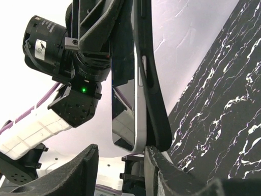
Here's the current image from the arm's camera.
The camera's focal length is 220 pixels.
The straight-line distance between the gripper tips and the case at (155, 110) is 3.6 centimetres.
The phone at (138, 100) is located 3.6 centimetres from the end effector's fingertips.
